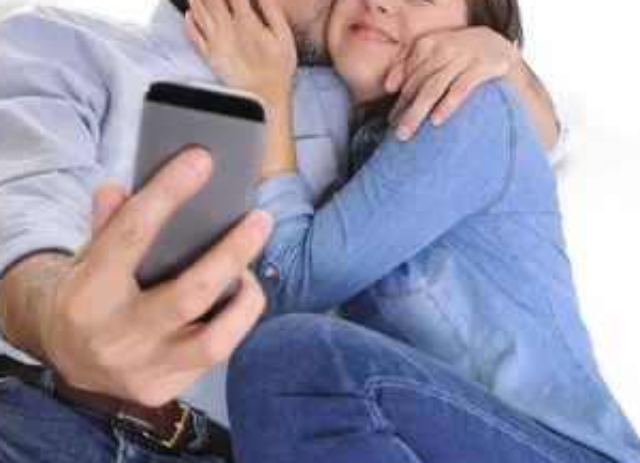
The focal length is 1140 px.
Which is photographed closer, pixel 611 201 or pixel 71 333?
pixel 71 333

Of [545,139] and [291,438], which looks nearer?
[291,438]

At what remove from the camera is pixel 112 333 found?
0.66m

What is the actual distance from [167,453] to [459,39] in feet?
1.81

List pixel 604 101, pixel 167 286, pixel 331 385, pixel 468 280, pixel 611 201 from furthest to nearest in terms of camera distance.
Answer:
pixel 604 101, pixel 611 201, pixel 468 280, pixel 331 385, pixel 167 286

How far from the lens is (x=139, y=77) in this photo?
1.25 metres

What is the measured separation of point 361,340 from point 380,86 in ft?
1.44

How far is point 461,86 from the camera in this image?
1159 millimetres

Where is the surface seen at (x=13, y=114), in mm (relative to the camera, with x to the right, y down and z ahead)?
(-298, -114, 1093)

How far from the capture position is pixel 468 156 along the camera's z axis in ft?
3.78

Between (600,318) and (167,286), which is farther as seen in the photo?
(600,318)

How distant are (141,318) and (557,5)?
146cm

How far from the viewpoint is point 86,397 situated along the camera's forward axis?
1.10 meters

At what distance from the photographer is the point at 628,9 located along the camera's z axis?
188 cm

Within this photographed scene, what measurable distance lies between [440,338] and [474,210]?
0.14 meters

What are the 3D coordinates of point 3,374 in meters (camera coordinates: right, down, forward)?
(-0.31, 0.14, 1.12)

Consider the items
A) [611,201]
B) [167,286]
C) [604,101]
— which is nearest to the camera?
[167,286]

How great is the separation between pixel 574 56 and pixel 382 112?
2.26ft

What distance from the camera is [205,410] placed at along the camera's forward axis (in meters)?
1.20

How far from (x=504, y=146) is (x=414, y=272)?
160 millimetres

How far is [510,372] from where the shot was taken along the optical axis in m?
1.15

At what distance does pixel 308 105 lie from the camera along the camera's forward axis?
1.39m

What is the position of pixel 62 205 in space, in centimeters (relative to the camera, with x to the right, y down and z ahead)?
(-22, -2, 97)
